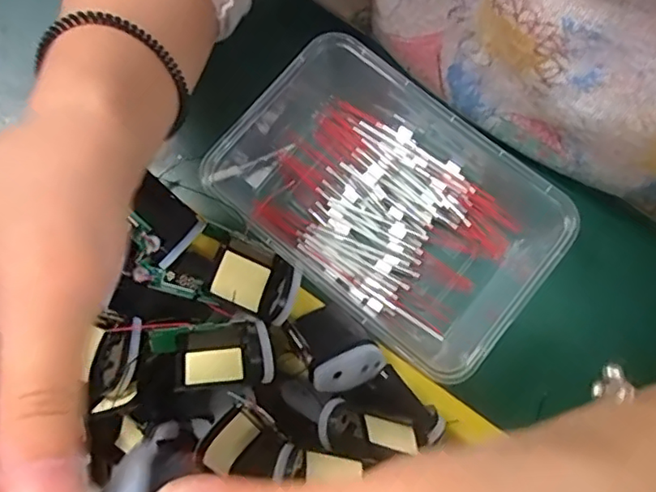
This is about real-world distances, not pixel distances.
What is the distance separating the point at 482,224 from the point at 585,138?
7.9cm

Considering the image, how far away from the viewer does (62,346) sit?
0.132m

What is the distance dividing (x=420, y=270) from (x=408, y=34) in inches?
5.03

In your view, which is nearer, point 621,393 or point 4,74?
point 621,393

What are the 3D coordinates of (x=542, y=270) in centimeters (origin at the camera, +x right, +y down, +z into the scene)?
(10.4, 1.2, 28.0)

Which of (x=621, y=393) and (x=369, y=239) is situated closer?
(x=621, y=393)

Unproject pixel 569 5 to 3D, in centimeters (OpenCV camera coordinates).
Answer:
(9.5, -9.4, 22.5)

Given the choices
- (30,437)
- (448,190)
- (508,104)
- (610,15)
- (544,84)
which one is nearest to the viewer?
(30,437)

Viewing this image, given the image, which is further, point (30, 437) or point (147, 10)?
point (147, 10)

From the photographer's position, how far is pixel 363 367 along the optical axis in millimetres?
276

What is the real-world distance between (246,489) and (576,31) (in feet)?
0.679

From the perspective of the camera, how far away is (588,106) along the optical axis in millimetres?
252

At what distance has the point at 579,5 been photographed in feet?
0.733

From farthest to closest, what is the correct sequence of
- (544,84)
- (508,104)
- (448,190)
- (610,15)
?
(448,190) → (508,104) → (544,84) → (610,15)

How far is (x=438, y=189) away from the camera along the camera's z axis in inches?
12.87

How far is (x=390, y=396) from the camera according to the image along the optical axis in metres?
0.267

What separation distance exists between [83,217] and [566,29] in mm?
195

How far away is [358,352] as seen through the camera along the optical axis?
0.273 meters

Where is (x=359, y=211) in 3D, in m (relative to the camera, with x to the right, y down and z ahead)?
(0.018, -0.020, 0.333)

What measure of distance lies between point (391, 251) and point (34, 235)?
0.218 m

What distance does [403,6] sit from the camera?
0.899ft

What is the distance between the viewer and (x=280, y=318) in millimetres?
280

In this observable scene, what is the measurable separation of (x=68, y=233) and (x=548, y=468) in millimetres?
135
